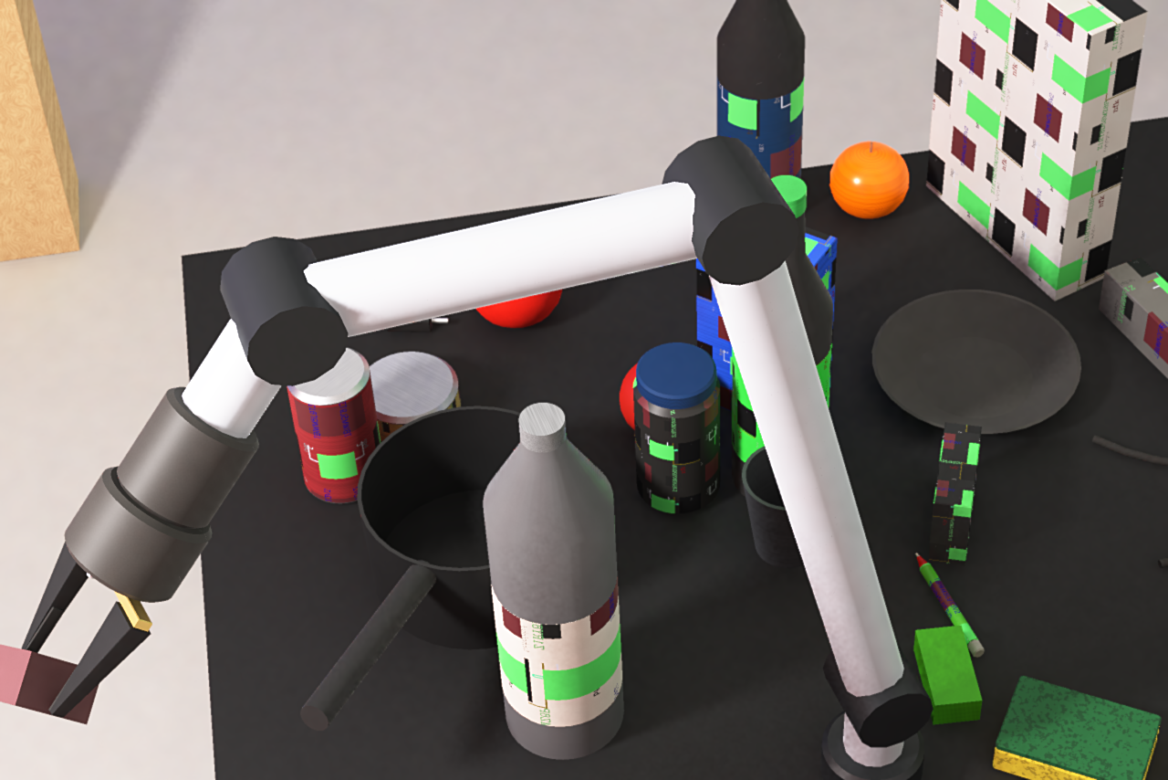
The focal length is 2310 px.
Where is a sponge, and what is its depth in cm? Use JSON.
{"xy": [1073, 735], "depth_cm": 164.9}
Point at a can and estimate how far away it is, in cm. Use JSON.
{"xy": [411, 388], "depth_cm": 191.9}
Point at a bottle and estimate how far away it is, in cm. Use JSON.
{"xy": [555, 592], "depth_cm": 155.7}
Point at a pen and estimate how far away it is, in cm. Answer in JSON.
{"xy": [950, 606], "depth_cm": 176.4}
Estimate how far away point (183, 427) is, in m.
1.239
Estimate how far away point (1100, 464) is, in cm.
187.4
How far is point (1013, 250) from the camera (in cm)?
203.8
